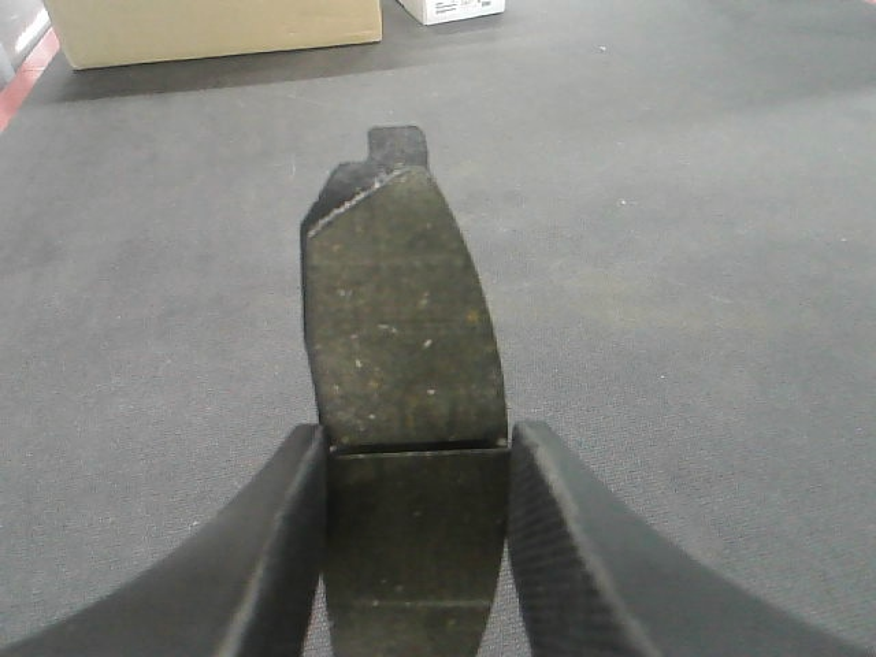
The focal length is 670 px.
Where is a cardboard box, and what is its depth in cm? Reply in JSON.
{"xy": [219, 29], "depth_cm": 98.4}
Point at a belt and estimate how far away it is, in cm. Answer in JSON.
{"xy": [712, 275], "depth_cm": 54.4}
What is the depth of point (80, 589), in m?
0.364
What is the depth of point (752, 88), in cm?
82.9
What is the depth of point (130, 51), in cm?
98.5
